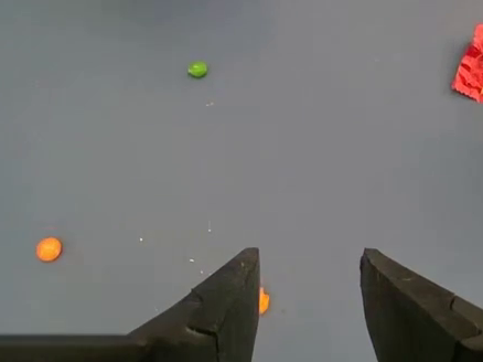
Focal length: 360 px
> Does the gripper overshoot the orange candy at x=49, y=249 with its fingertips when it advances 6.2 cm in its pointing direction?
no
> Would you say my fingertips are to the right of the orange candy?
yes
